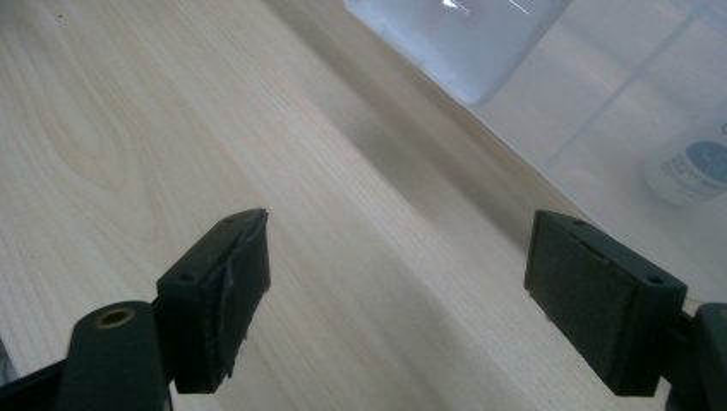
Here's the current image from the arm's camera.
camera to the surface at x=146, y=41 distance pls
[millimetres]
That's 196mm.
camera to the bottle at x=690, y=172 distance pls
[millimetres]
That's 150mm.
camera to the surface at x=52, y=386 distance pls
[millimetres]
That's 57mm.
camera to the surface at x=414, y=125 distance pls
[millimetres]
That's 182mm.
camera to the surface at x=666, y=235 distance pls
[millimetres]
That's 164mm.
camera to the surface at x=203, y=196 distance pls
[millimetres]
That's 162mm.
